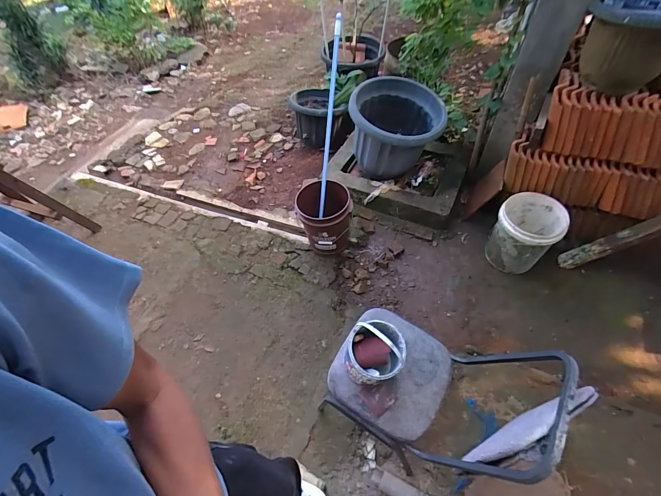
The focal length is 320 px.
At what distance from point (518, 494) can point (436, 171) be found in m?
1.696

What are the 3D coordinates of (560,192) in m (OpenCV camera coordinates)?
(1.209, -0.291, 1.700)

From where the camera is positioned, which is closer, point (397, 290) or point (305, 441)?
point (305, 441)

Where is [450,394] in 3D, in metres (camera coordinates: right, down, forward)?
(0.558, 0.683, 1.512)

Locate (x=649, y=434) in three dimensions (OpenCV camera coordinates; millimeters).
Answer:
(1320, 773, 1341)

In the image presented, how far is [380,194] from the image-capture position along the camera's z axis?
2.095 metres

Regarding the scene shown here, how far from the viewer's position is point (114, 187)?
2.452m

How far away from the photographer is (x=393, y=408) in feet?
3.670

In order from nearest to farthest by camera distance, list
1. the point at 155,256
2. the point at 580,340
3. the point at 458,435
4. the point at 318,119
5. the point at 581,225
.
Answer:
1. the point at 458,435
2. the point at 580,340
3. the point at 581,225
4. the point at 155,256
5. the point at 318,119

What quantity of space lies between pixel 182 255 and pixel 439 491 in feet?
5.992

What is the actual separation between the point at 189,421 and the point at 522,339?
1719 mm

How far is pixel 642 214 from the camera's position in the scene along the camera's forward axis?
160.7cm

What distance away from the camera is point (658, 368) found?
1500 millimetres

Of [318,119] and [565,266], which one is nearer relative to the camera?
[565,266]

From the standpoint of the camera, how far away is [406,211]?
2.082 metres

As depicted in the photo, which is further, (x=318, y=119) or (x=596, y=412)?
(x=318, y=119)

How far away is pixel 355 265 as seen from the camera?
198.5 cm

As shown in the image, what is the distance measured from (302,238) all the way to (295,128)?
3.645ft

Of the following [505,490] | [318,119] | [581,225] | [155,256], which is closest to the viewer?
[505,490]

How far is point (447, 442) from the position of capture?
1.436 m

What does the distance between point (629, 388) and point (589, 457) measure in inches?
15.44

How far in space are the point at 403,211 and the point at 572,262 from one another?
95.8 cm

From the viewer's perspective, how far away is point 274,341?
1.717 m
